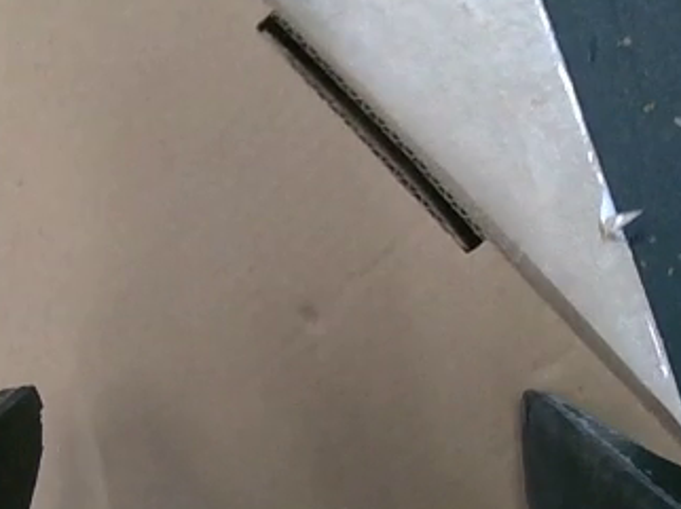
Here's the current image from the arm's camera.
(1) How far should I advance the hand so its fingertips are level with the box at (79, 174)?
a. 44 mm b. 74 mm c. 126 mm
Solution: a
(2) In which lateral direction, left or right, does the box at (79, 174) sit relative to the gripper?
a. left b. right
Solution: a
